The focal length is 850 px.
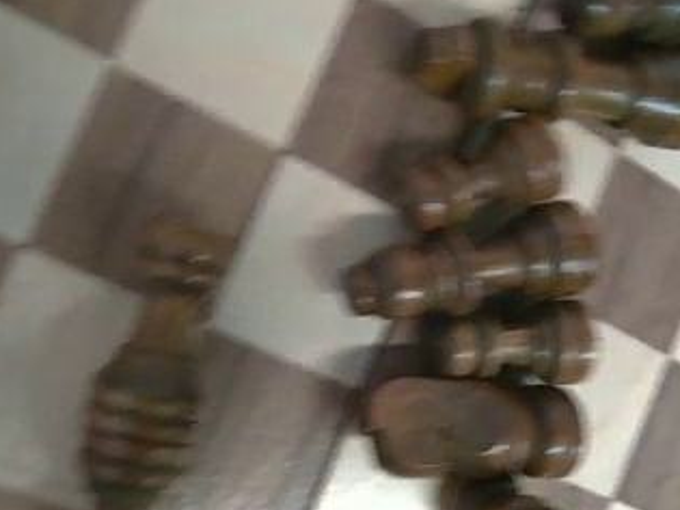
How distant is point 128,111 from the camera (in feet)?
0.431

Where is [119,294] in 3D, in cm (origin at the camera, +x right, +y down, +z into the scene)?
(-3.4, 0.6, 13.1)

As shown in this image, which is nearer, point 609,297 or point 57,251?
point 57,251

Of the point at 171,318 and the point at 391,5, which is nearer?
the point at 171,318

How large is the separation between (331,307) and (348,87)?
0.120 feet

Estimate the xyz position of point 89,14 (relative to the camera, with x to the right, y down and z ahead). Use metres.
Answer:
(-0.037, -0.036, 0.129)

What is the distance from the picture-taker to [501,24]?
0.136 meters

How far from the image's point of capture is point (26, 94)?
0.416 ft

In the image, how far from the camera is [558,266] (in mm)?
138

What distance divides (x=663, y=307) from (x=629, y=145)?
0.033 metres

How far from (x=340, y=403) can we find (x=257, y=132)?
0.153ft

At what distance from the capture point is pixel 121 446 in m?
0.117

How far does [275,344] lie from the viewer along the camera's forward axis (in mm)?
139

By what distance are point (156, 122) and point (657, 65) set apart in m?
0.084

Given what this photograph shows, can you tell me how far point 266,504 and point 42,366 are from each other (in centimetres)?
4.2

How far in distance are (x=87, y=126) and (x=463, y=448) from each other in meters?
0.076

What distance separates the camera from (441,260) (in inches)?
5.29

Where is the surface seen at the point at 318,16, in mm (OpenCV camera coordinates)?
(-3, -39, 140)

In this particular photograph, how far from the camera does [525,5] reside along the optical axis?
0.500ft

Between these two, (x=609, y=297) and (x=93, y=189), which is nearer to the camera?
(x=93, y=189)

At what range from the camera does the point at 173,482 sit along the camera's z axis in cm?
12.3
